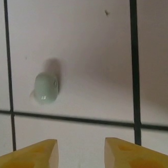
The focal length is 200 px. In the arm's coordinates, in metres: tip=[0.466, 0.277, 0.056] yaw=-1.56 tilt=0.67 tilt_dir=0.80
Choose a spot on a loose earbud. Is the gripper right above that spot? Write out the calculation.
Loose earbud: at (46, 88)
Going straight down, the gripper lands at: (110, 129)
Offset right in the picture ≈ -0.039 m
Offset up in the picture ≈ 0.025 m
Picture right, in the arm's axes = (cos(yaw), sin(yaw)) = (cos(-1.56), sin(-1.56)) = (0.011, -1.000)
Picture up, in the arm's axes = (-sin(yaw), cos(yaw)) = (1.000, 0.011)
Move = offset right × picture right + offset up × picture up = -0.039 × (0.011, -1.000) + 0.025 × (1.000, 0.011) = (0.025, 0.039) m
Goal = tip + move = (0.466, 0.277) + (0.025, 0.039) = (0.491, 0.316) m
Length of the move = √(0.025² + 0.039²) = 0.046 m
Lined up (within 0.02 m)? 0.046 ≥ 0.02, so no
